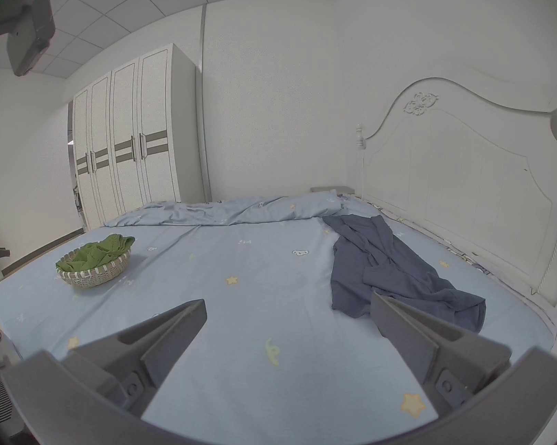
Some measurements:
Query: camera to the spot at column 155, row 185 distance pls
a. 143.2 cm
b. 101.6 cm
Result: a
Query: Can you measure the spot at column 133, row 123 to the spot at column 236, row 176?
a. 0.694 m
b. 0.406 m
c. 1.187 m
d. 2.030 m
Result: c
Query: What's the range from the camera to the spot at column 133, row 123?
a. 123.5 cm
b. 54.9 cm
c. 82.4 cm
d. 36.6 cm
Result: a
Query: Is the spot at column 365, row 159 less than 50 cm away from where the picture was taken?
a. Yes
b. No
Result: b
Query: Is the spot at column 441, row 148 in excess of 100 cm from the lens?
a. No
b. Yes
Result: a
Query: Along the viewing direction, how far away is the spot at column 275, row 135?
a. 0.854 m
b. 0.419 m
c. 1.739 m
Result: c
